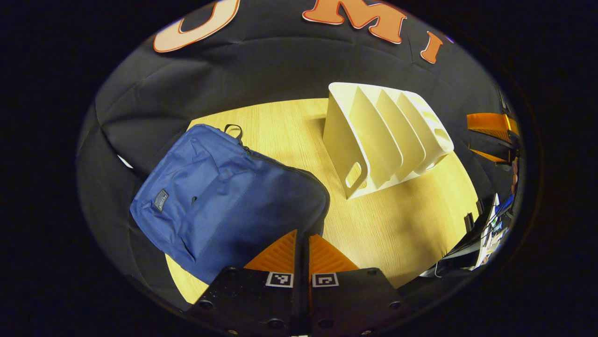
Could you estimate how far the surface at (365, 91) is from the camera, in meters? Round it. 0.30m
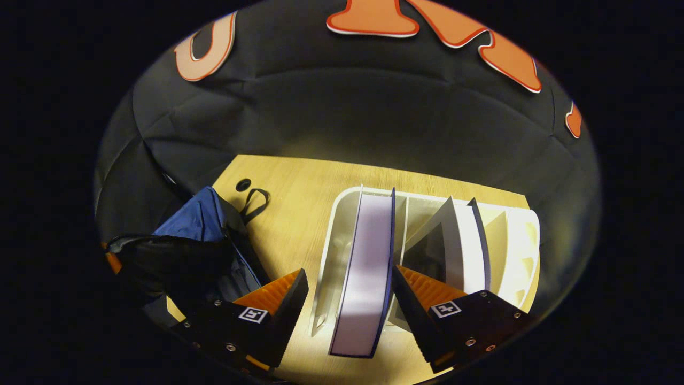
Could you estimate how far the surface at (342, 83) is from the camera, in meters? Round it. 0.23m
